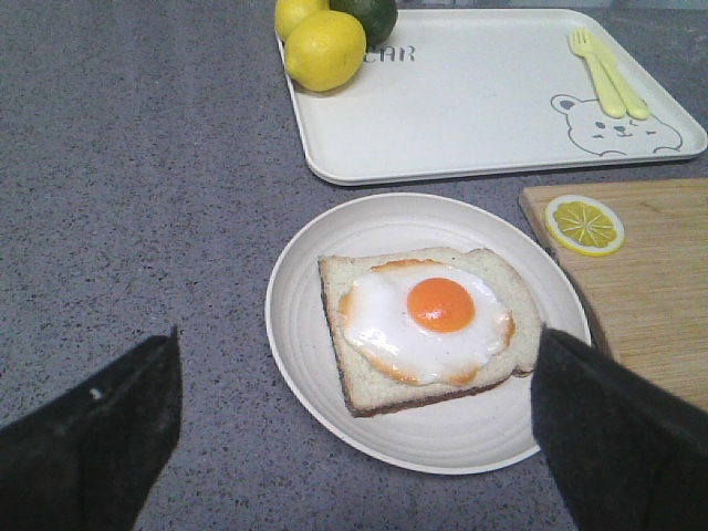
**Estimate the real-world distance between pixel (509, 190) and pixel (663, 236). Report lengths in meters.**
0.117

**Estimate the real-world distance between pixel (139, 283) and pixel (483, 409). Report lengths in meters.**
0.228

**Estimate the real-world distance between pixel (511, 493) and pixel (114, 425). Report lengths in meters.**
0.267

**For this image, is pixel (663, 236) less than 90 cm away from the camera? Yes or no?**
Yes.

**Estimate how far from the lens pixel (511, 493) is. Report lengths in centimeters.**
29.2

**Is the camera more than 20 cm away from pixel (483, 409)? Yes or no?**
Yes.

